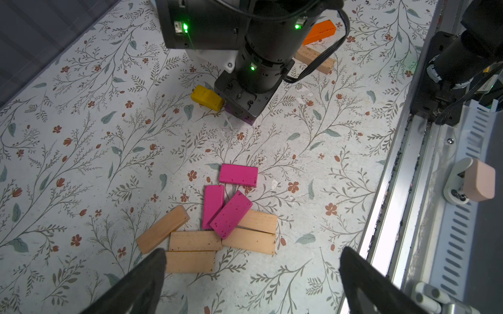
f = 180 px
If this image were projected onto a thin screen and watched from behind the screen, would the orange block at <323, 29> appear to the left or right of the purple block at <213, 191>?
Left.
If the image were rotated 180 degrees, which side of the yellow block at <203, 96> would the orange block at <323, 29> be on, left or right?
Left.
With y measured downward from the top of the image, whose center has the higher y number, the yellow block at <203, 96> or the orange block at <323, 29>?
The yellow block.
